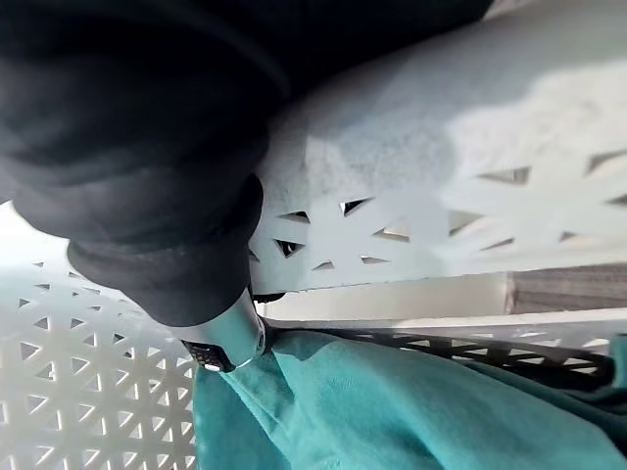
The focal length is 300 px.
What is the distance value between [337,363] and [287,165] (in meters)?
0.069

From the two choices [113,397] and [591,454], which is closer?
[591,454]

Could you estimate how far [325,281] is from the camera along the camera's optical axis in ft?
0.278

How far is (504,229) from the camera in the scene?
0.067 m

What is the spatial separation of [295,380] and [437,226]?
0.073m

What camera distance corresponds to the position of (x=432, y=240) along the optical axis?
2.83 inches

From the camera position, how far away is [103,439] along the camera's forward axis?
15.3cm

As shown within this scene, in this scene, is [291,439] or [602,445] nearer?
[602,445]

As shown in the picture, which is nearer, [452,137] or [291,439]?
[452,137]

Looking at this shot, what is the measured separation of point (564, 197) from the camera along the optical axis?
0.060 m

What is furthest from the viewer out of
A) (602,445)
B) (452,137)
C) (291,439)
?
(291,439)

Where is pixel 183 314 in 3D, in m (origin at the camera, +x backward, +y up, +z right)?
(-0.077, -0.018, -0.031)

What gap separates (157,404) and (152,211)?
0.550 ft

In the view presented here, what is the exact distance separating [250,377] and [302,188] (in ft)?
0.266

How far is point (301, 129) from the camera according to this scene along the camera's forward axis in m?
0.062

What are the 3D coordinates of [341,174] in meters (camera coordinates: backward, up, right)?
(-0.066, 0.016, 0.008)

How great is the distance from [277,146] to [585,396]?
0.119m

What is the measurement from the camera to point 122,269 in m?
0.065

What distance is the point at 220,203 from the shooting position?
59 mm

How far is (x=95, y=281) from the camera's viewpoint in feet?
0.218

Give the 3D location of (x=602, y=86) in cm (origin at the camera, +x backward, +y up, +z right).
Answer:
(-4.8, 2.6, 4.9)

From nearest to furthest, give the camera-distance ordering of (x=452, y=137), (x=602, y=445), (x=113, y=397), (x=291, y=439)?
(x=452, y=137) → (x=602, y=445) → (x=291, y=439) → (x=113, y=397)

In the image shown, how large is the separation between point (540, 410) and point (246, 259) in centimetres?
9.4
